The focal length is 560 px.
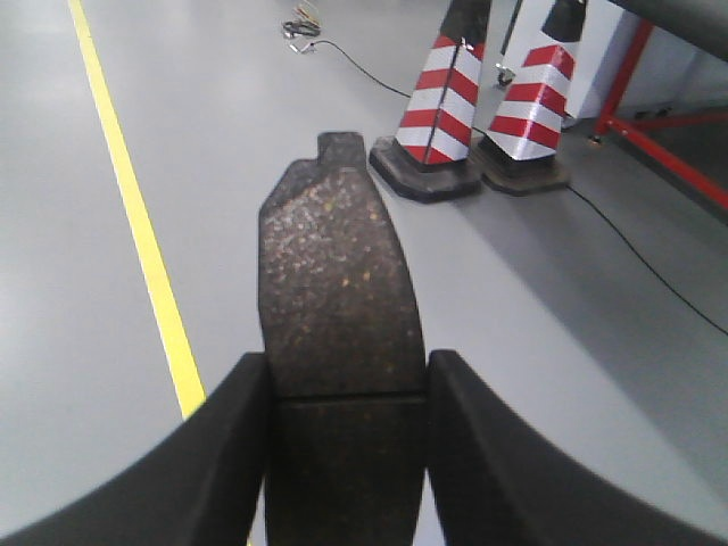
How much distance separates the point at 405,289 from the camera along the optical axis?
0.406 feet

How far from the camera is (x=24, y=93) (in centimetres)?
210.3

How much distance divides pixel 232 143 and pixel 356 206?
2.007 m

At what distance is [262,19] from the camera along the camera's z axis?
119.25 inches

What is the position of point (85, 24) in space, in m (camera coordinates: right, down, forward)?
(-1.229, -1.048, 2.644)

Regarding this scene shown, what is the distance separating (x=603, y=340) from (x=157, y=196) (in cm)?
139.4

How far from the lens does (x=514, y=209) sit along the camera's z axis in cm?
202.6

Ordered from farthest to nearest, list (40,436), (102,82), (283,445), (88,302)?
(102,82)
(88,302)
(40,436)
(283,445)

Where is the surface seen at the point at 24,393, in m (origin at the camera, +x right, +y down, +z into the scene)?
(-0.684, 0.305, 1.193)

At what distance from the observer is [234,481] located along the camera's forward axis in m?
0.091

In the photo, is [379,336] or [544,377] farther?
[544,377]

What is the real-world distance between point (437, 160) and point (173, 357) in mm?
1127

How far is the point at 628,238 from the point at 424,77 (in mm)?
916

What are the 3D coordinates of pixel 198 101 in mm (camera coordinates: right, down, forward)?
(-601, -586, 2249)

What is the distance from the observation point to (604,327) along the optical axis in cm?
163.5

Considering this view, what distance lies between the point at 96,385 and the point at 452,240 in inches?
44.06

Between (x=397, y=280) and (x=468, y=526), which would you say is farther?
(x=397, y=280)

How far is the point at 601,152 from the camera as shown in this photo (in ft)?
8.066

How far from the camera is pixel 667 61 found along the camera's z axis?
2.408 meters

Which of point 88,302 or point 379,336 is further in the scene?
point 88,302

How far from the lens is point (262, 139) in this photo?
2.110 metres

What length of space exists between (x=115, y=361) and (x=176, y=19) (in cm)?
212.8

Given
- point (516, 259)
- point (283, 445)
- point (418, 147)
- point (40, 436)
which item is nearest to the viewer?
point (283, 445)
